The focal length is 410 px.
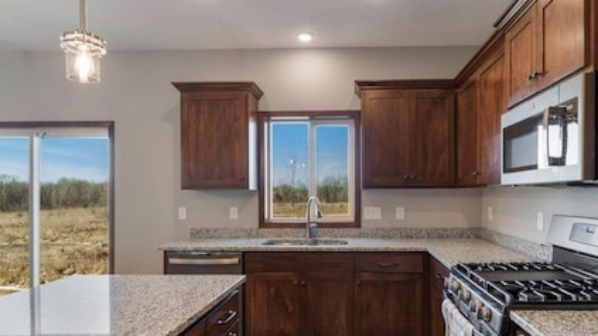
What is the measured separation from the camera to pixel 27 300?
1718 millimetres

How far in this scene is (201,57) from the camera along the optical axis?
412 cm

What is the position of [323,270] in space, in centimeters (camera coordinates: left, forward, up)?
(-20, 321, -82)

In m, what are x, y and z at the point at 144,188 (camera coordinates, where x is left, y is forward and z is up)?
(1.45, 4.13, -0.21)

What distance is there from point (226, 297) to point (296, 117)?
2404 mm

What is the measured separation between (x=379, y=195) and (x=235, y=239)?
4.64 ft

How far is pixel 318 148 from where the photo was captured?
403 centimetres

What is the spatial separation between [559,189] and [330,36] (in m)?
2.25

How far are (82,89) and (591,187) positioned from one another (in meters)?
4.32

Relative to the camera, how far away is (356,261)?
319cm

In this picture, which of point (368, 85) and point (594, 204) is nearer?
point (594, 204)

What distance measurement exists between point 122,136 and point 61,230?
1.17 m

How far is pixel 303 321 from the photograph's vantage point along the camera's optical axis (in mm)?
3206

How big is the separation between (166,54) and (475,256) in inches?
131

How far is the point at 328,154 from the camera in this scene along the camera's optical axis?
13.2 feet

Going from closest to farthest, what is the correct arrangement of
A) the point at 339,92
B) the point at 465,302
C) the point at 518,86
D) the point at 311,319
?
1. the point at 465,302
2. the point at 518,86
3. the point at 311,319
4. the point at 339,92

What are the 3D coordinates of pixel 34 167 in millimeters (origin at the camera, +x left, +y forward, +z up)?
(2560, 4388, -13)

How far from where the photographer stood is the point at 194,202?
4.05 metres

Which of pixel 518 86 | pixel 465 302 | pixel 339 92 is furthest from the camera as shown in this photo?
pixel 339 92

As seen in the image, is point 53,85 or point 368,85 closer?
point 368,85

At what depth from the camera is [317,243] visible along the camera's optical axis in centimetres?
362

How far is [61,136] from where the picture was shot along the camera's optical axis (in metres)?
4.38
